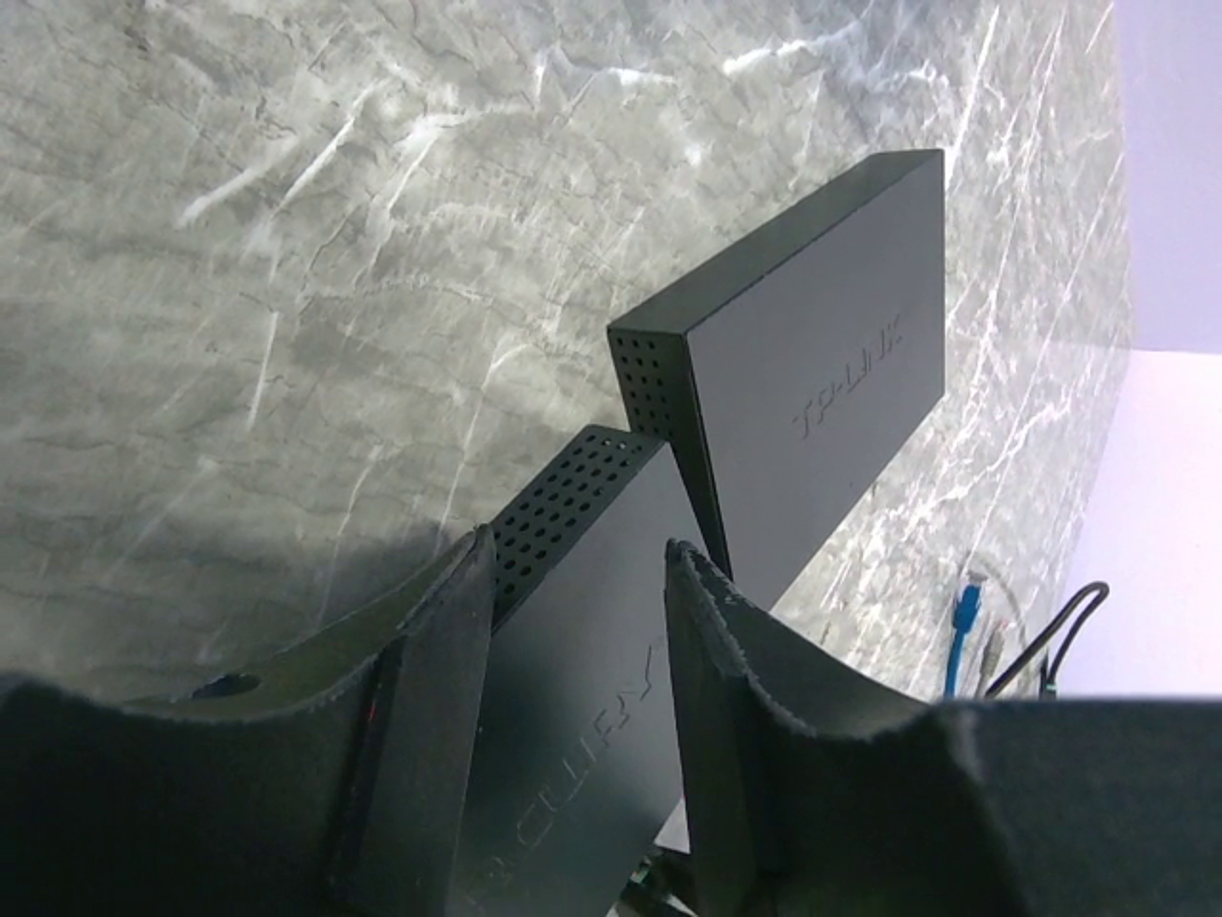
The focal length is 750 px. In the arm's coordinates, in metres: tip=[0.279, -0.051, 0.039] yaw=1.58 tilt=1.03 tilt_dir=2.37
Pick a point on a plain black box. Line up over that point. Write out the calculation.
Plain black box: at (787, 363)
Where the gripper would land: (548, 542)
Offset right in the picture ≈ 0.086 m
Offset up in the picture ≈ 0.031 m
Picture right, in the arm's axes = (cos(yaw), sin(yaw)) = (cos(1.58), sin(1.58)) = (-0.009, 1.000)
Picture up, in the arm's axes = (-sin(yaw), cos(yaw)) = (-1.000, -0.009)
Move = offset right · picture right + offset up · picture up = 0.086 · (-0.009, 1.000) + 0.031 · (-1.000, -0.009) = (-0.032, 0.086) m
Goal = tip + move = (0.279, -0.051) + (-0.032, 0.086) = (0.247, 0.035) m
Length of the move = √((-0.032)² + 0.086²) = 0.092 m
Lined up before moving (within 0.02 m)? 0.092 ≥ 0.02, so no
